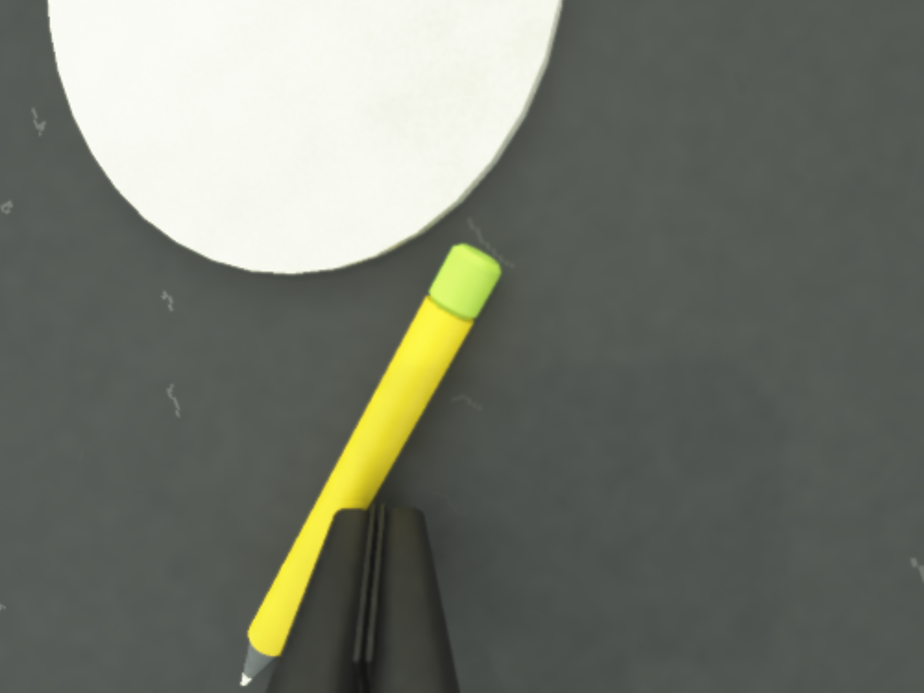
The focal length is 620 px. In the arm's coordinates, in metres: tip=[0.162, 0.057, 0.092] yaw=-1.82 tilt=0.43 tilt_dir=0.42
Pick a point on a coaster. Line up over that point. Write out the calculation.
Coaster: at (302, 61)
Where the gripper would land: (391, 529)
Offset right in the picture ≈ -0.010 m
Offset up in the picture ≈ 0.078 m
Picture right, in the arm's axes = (cos(yaw), sin(yaw)) = (cos(-1.82), sin(-1.82)) = (-0.247, -0.969)
Picture up, in the arm's axes = (-sin(yaw), cos(yaw)) = (0.969, -0.247)
Move = offset right · picture right + offset up · picture up = -0.010 · (-0.247, -0.969) + 0.078 · (0.969, -0.247) = (0.078, -0.010) m
Target = tip + move = (0.162, 0.057) + (0.078, -0.010) = (0.240, 0.047) m
Distance to move = √(0.078² + (-0.010)²) = 0.079 m
Already lined up (within 0.02 m)? 0.079 ≥ 0.02, so no
